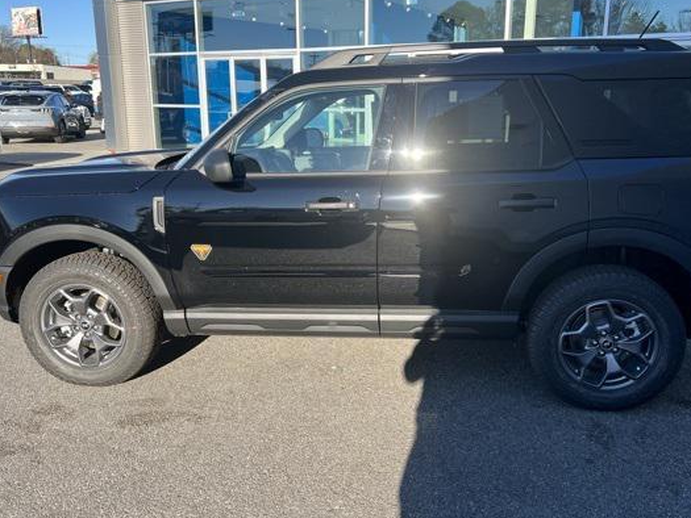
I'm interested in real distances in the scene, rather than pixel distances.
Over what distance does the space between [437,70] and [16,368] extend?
323 centimetres

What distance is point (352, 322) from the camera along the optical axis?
3361 millimetres

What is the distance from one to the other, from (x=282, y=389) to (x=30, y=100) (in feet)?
64.7

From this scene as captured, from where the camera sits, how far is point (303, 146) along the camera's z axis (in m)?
3.55

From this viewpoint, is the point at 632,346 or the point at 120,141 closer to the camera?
the point at 632,346

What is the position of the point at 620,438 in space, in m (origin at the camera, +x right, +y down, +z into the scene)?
(1.40, 0.91, 2.98)

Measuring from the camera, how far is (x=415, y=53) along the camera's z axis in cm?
345

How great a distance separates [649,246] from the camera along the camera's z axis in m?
3.03

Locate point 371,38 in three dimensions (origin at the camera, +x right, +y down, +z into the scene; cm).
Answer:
(52, -434, 1167)

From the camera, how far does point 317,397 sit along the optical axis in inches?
137

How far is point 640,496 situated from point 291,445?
1.62 meters

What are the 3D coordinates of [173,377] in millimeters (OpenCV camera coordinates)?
(-1068, 739, 3763)

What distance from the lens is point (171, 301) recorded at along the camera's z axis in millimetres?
3502

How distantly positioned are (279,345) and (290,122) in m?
1.58

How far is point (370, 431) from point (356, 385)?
52 centimetres

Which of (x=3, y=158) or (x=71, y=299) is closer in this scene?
(x=71, y=299)

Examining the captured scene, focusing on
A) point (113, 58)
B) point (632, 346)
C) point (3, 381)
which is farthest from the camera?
point (113, 58)

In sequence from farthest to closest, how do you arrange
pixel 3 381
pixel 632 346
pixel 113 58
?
1. pixel 113 58
2. pixel 3 381
3. pixel 632 346

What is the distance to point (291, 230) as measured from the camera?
326 cm

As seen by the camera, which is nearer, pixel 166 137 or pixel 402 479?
pixel 402 479

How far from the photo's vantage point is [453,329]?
3.30 metres

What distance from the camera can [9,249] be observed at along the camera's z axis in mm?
3572

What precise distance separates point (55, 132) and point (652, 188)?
811 inches
